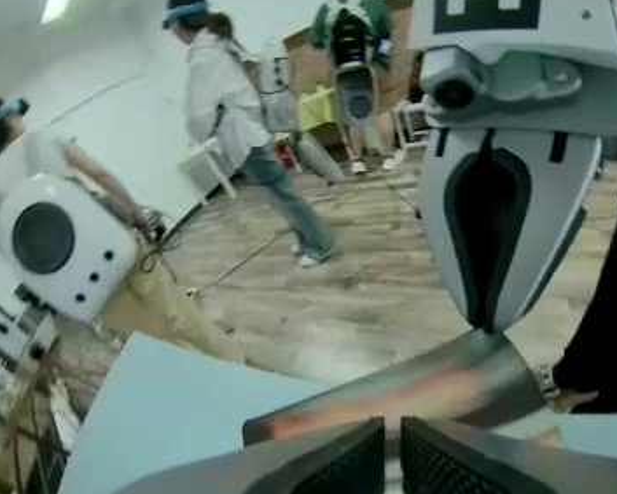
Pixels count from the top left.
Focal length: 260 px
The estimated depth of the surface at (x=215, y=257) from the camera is 2540 mm.
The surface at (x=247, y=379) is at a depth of 262 mm.
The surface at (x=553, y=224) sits 79 mm from the camera.
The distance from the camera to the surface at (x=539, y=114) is 81 mm.
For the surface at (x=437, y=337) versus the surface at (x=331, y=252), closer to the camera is the surface at (x=437, y=337).
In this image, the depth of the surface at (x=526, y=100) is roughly 81 mm.
